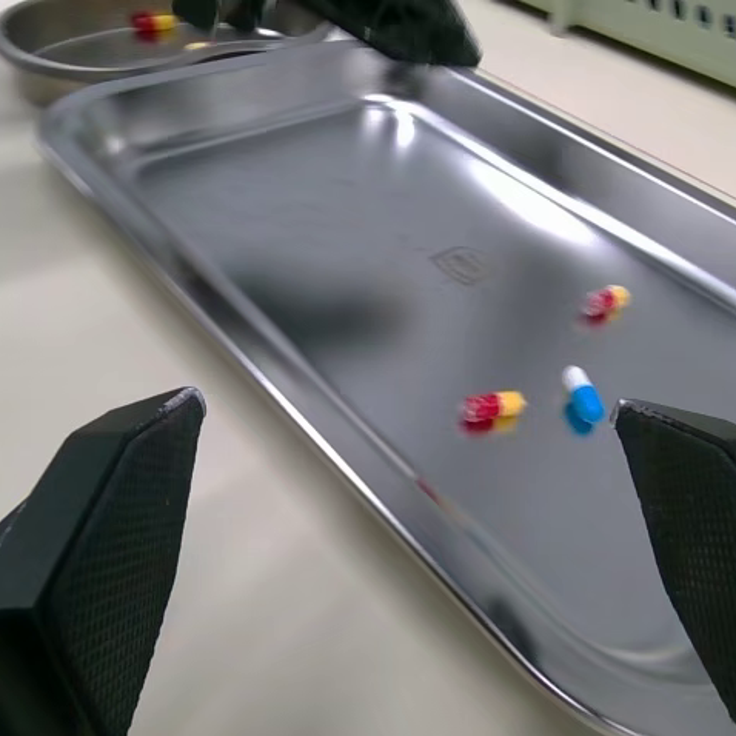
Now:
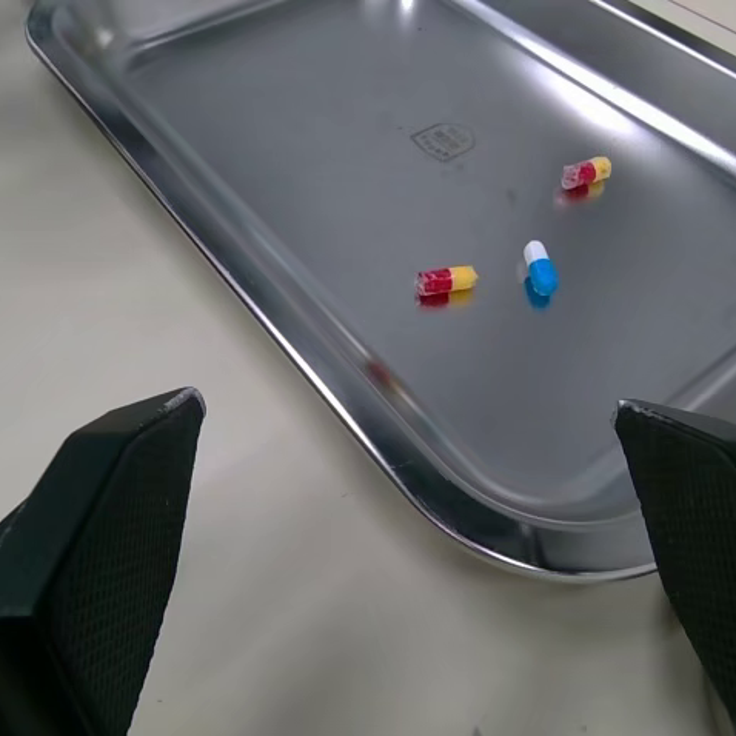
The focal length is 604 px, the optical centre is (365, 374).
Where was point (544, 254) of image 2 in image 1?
[586, 381]
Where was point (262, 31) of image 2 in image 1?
[272, 150]
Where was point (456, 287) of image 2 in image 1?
[503, 413]
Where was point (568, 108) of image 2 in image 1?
[574, 239]
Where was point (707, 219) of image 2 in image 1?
[722, 349]
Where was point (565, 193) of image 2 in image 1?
[587, 319]
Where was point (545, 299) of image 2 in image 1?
[588, 426]
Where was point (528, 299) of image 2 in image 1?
[571, 425]
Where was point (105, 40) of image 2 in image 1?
[116, 148]
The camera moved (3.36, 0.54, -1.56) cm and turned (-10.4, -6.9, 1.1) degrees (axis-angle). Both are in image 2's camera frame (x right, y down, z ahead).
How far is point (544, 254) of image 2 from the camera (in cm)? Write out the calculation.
In image 1: (586, 381)
Lens distortion: small
Corrected for the turn = (586, 381) rotated by (10.4, 6.9, -1.1) degrees = (676, 262)
Parallax in x = 676 - 544 = 132 px
Pixels from centre = 676 - 365 = 311 px
Depth = (focal length * move right - pixels from centre * move ahead) / parallax = (604 * 3.36 - 311 * (-1.56)) / 132 = (2029.44 - (-485.16)) / 132 = 2514.6 / 132 = 19.1 cm
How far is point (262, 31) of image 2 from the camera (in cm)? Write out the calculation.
In image 1: (272, 150)
Lens distortion: small
Corrected for the turn = (272, 150) rotated by (10.4, 6.9, -1.1) degrees = (335, 20)
Parallax in x = 335 - 262 = 73 px
Pixels from centre = 335 - 365 = -30 px
Depth = (focal length * move right - pixels from centre * move ahead) / parallax = (604 * 3.36 - (-30) * (-1.56)) / 73 = (2029.44 - 46.8) / 73 = 1982.64 / 73 = 27.2 cm
